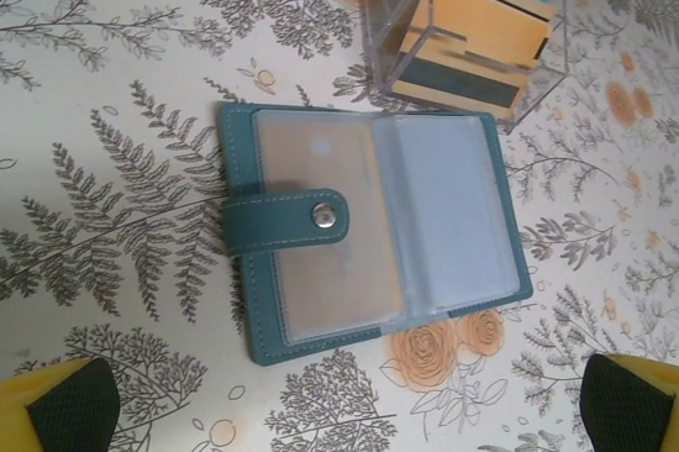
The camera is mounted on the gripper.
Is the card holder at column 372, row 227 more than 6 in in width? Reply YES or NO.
NO
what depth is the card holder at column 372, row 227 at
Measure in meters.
Roughly 0.211 m from the viewpoint.
